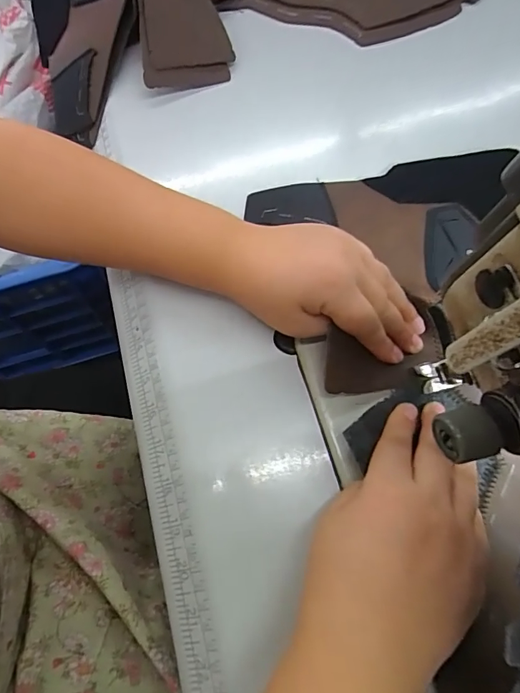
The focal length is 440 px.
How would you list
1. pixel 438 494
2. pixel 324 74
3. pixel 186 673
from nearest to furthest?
pixel 438 494 < pixel 186 673 < pixel 324 74

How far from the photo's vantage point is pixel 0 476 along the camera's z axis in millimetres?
372

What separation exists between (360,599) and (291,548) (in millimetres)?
73

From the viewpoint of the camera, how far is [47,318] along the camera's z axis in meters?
0.59

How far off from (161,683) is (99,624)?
0.07m

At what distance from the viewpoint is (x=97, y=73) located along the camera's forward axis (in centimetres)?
37.4

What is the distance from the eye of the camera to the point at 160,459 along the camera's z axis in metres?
0.31

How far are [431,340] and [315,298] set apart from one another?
0.10 meters

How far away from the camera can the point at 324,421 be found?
0.31 meters

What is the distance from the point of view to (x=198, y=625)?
10.94 inches

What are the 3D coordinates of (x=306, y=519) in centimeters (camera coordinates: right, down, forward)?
(2.6, 10.4, 28.6)

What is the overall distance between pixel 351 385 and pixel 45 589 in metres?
0.32

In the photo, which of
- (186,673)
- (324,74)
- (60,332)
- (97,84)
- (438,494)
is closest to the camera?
(438,494)

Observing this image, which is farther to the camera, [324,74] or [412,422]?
[324,74]

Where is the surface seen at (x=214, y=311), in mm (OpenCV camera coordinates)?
(-35, -28, 321)

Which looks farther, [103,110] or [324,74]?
[324,74]

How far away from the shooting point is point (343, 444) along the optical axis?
30.3 cm

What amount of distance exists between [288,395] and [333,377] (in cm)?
3.4

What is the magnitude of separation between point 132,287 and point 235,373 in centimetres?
10.7

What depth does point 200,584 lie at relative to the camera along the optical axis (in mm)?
281

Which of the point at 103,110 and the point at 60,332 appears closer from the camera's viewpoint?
the point at 103,110

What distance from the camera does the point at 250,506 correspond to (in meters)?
0.29

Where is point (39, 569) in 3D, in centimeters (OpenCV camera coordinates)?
(-19.7, 19.4, 39.4)
